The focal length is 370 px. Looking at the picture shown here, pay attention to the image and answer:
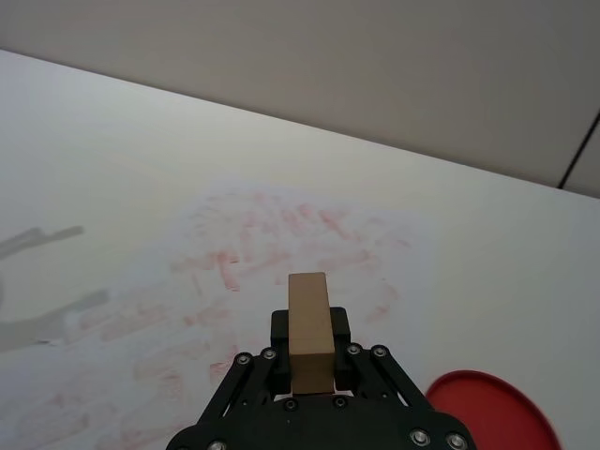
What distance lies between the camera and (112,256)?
0.263 meters

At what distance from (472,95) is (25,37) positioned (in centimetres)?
72.5

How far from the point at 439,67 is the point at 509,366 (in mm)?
289

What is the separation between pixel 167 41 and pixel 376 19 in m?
0.293

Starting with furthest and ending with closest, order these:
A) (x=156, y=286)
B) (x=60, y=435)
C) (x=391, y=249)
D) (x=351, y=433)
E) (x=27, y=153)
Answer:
(x=27, y=153), (x=391, y=249), (x=156, y=286), (x=60, y=435), (x=351, y=433)

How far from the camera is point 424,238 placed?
0.299m

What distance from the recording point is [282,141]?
0.427m

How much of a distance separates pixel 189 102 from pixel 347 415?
1.614 feet

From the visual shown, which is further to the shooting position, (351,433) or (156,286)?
(156,286)

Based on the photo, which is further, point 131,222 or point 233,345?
point 131,222

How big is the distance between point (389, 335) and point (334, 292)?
0.150 ft

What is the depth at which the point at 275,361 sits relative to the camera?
0.142 meters

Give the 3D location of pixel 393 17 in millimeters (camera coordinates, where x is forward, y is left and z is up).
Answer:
(365, -95, 207)

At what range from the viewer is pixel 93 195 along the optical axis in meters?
0.324

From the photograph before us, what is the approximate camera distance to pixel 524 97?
35.0 centimetres

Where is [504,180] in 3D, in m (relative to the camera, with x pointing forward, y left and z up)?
(0.381, -0.214, 0.046)

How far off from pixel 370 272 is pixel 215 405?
16.8cm

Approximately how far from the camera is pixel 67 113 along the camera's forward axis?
0.470 meters

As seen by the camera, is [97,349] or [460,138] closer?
[97,349]

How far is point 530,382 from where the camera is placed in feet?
0.667

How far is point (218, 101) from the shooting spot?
51.8cm

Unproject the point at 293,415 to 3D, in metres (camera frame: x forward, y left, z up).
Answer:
(0.106, 0.001, -0.055)

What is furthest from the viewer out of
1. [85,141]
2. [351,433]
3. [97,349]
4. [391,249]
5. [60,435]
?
[85,141]
